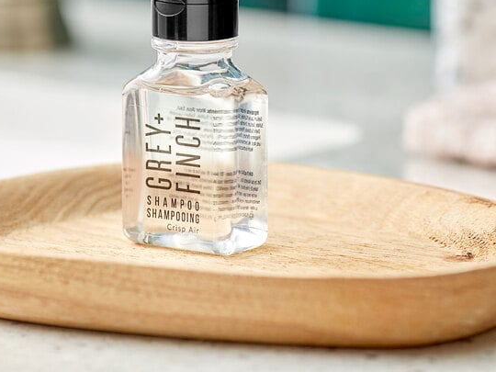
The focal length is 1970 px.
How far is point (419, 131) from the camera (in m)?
0.68
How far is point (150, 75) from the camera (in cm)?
52.8
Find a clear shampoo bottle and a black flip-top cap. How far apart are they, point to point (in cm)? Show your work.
Clear shampoo bottle: pixel (195, 130), depth: about 51.8 cm
Black flip-top cap: pixel (195, 11), depth: about 50.4 cm
Offset in the image plane: about 3.1 cm
Depth offset = 51.8 - 50.4 = 1.4 cm
Total distance = sqrt(offset in the image plane^2 + depth offset^2) = sqrt(3.1^2 + 1.4^2) = 3.4 cm
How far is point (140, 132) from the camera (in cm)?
52.6
